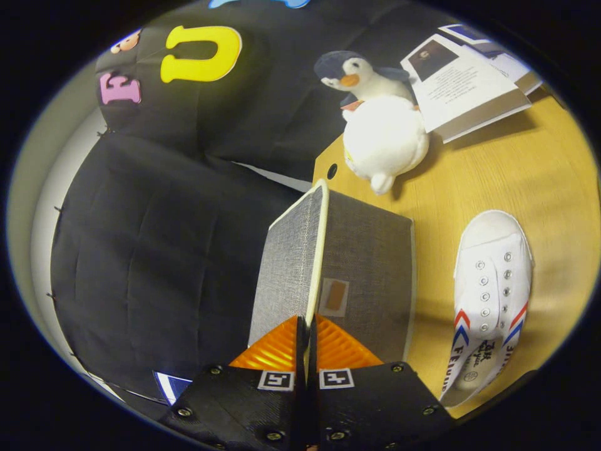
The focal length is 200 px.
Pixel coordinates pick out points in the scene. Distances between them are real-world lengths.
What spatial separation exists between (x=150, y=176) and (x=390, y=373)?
122.4 centimetres

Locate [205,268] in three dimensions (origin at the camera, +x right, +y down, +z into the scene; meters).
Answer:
(-0.449, 0.226, 0.871)

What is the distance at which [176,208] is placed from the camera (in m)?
0.886

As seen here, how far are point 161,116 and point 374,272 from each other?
3.700 ft

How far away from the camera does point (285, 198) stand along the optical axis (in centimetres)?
110.0

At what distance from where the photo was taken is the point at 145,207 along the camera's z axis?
824 millimetres

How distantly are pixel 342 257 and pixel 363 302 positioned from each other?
0.202ft

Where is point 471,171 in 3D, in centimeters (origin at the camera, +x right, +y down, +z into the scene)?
(23.2, -8.8, 19.9)

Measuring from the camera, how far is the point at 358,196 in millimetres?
464

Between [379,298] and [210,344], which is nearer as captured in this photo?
[379,298]

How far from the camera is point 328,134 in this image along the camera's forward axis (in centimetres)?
70.8

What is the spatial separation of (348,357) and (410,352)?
0.225 meters

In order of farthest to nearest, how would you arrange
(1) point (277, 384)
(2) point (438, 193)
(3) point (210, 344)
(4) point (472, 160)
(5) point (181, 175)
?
1. (5) point (181, 175)
2. (3) point (210, 344)
3. (2) point (438, 193)
4. (4) point (472, 160)
5. (1) point (277, 384)

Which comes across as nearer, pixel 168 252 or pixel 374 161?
pixel 374 161

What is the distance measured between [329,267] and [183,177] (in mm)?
1036

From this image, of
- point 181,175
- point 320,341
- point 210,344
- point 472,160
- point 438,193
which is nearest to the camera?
point 320,341

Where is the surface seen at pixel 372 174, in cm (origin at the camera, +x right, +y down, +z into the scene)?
(12.1, -10.0, 32.2)

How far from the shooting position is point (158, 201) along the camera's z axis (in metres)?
0.856

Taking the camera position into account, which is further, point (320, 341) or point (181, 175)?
point (181, 175)

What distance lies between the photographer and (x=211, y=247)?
0.908 meters

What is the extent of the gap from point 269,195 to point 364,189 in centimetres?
70.1

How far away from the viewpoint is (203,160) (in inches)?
38.80

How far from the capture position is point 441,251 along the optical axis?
0.230 meters
